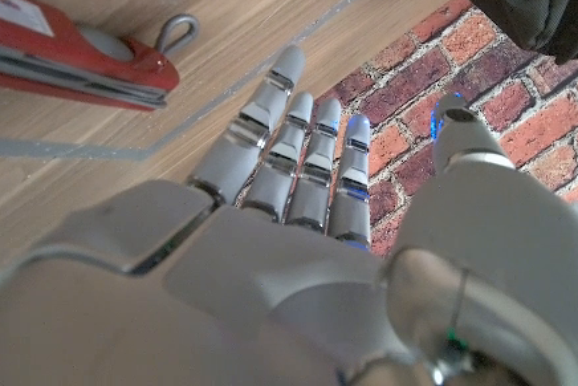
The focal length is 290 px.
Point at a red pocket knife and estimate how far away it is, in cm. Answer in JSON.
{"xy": [36, 35], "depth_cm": 11.8}
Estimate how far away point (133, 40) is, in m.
0.179
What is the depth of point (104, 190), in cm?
33.4
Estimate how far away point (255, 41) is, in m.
0.270
